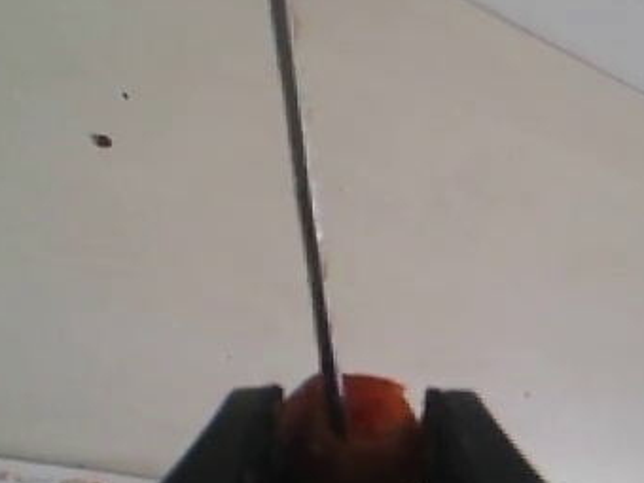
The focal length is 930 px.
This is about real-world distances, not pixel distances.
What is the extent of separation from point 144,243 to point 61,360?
0.142 feet

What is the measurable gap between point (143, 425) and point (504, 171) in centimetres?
19.9

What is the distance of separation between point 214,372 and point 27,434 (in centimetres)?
6.0

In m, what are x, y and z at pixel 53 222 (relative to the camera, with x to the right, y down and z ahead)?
(-0.075, -0.005, 0.266)

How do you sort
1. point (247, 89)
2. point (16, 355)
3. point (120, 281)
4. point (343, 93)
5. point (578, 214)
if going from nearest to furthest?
1. point (16, 355)
2. point (120, 281)
3. point (247, 89)
4. point (343, 93)
5. point (578, 214)

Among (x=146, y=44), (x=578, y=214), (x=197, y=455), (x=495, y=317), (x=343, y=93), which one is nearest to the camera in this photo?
(x=197, y=455)

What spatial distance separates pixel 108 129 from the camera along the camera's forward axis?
0.282 m

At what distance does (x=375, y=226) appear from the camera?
0.344m

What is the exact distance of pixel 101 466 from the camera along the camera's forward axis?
26.1 centimetres

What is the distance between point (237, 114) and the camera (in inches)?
12.33

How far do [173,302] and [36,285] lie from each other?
0.138ft

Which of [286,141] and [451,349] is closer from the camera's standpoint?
[286,141]

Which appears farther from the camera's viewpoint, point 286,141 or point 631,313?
point 631,313

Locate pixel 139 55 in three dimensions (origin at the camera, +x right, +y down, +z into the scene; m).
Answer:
(-0.057, -0.058, 0.293)

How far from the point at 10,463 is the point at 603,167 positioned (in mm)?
310

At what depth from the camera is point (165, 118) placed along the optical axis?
29.5 centimetres

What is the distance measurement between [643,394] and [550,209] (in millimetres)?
99

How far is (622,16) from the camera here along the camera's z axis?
0.410 metres

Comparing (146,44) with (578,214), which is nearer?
(146,44)

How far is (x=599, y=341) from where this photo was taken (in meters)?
0.417

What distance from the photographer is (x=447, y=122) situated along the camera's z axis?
0.380m

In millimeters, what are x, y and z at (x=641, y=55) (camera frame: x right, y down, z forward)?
(154, -89, 443)

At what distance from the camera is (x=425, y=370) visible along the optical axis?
34.6 cm
